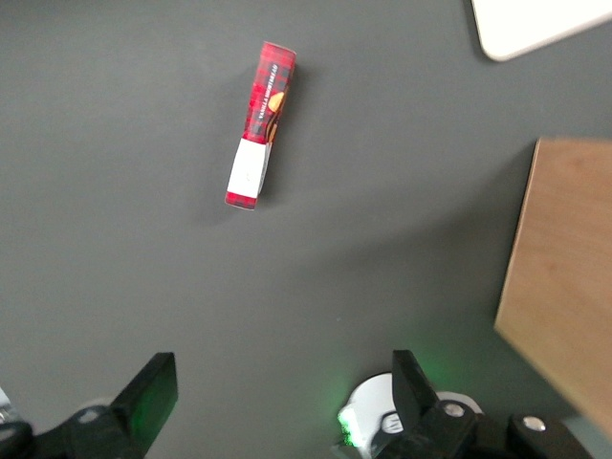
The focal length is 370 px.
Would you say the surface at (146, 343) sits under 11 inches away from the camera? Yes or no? no
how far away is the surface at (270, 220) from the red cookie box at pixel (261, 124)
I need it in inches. 7.4 inches
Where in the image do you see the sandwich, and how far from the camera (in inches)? not in this picture
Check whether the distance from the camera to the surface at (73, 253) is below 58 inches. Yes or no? yes
